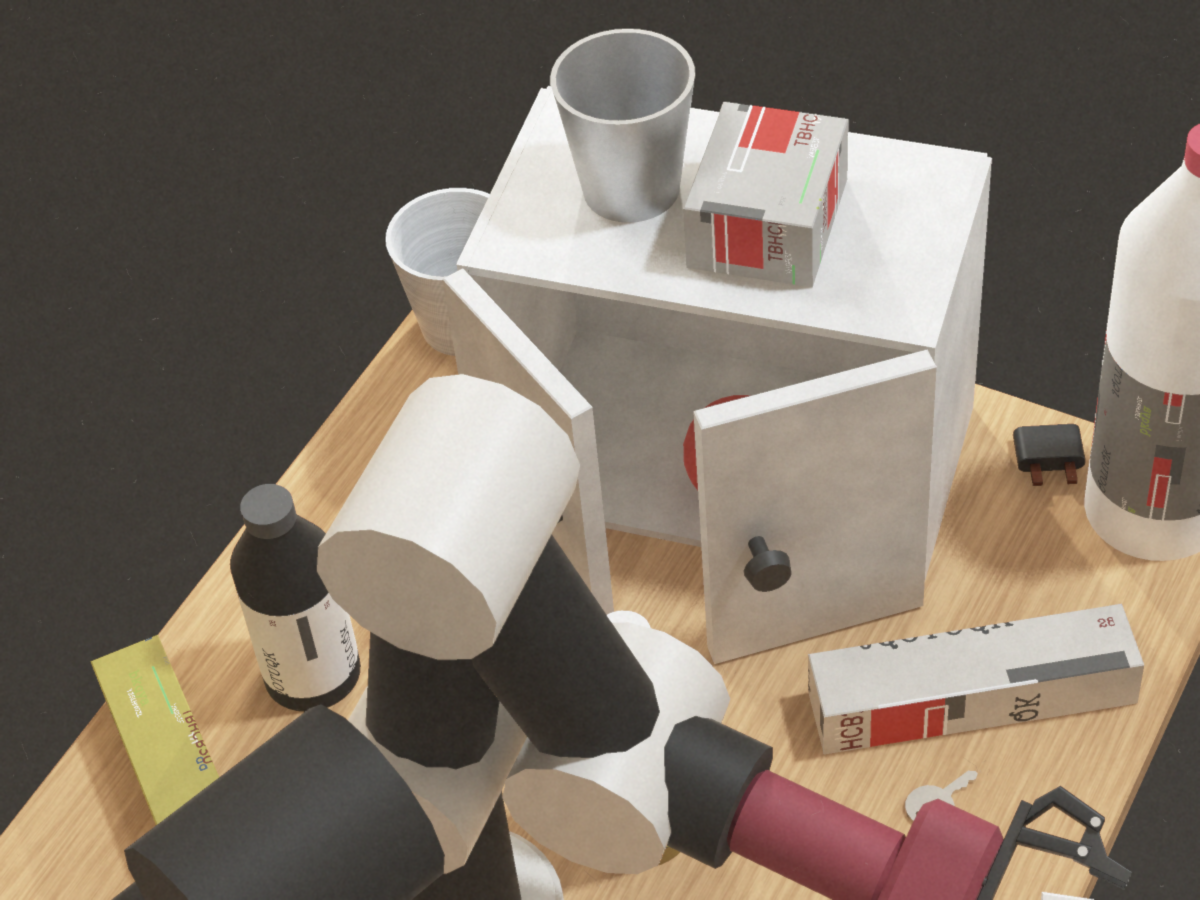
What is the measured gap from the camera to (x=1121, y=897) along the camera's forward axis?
2349mm

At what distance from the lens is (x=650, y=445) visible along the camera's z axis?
1583mm

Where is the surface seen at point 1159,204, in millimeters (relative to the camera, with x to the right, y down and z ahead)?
(309, -136, 1328)

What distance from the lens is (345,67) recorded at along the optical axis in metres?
3.247

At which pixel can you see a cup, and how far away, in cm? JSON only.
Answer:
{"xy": [619, 89], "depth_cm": 141.4}

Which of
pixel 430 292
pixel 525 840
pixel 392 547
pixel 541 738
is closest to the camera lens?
pixel 392 547

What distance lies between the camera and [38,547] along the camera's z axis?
8.969 feet

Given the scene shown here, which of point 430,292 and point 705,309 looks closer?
point 705,309

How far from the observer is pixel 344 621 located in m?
1.439

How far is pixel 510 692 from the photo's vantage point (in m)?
1.103

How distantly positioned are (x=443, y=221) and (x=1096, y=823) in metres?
0.708

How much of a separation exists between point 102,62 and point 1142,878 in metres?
1.799

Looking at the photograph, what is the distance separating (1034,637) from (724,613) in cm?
18.3

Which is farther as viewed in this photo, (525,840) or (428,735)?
(525,840)

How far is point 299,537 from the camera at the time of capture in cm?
138.0

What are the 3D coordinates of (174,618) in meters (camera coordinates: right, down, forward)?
(-0.270, 0.107, 1.524)

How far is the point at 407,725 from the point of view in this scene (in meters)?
1.138

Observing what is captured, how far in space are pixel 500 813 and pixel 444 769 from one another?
9.3 cm
